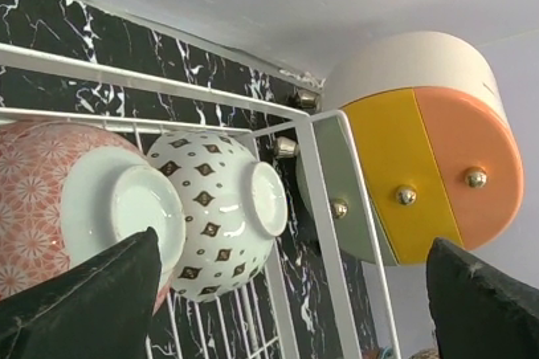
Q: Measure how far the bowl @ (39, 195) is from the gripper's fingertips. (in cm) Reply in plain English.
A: Close to 10.8 cm.
